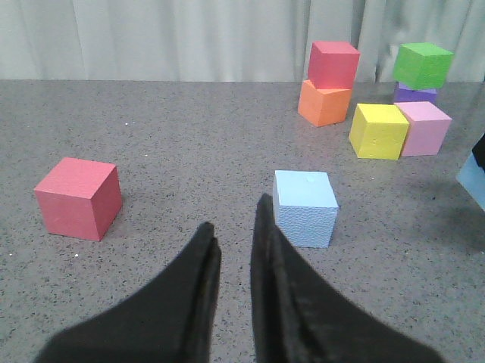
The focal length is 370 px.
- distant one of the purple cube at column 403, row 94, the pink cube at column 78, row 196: purple cube
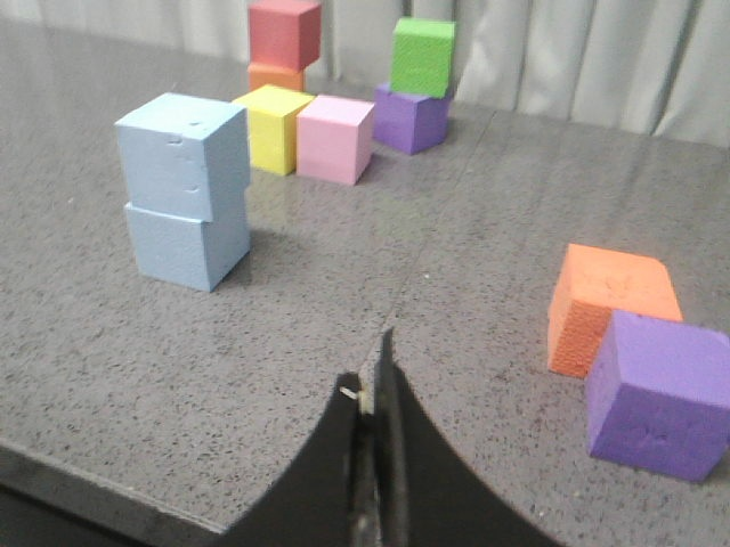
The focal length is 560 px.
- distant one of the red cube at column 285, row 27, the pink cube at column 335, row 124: red cube
